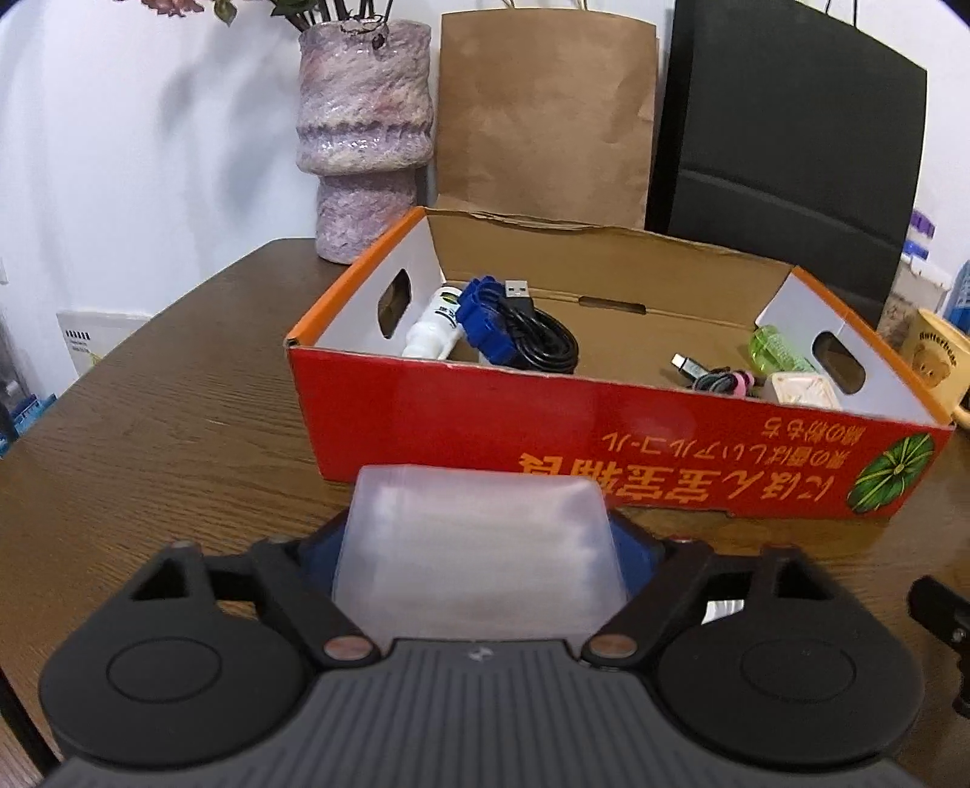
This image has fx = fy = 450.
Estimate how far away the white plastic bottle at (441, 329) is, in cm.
26.6
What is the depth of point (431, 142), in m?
0.383
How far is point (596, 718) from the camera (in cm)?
4.4
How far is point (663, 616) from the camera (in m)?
0.067
